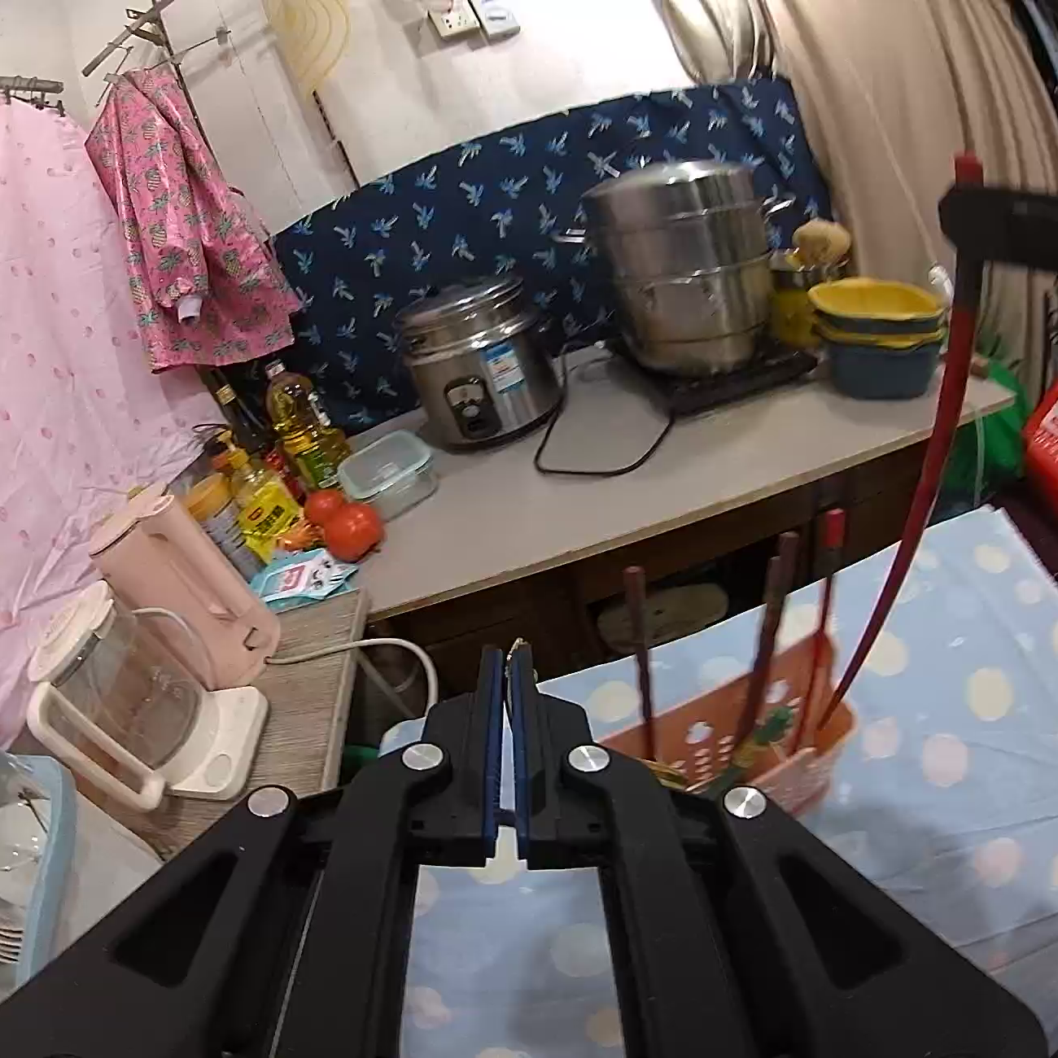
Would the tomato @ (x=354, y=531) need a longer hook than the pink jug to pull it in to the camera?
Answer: yes
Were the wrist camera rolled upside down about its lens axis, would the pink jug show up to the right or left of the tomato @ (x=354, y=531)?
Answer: right
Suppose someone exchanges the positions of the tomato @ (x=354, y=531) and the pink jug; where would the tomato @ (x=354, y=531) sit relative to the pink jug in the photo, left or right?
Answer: left
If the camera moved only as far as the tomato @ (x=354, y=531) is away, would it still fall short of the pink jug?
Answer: no
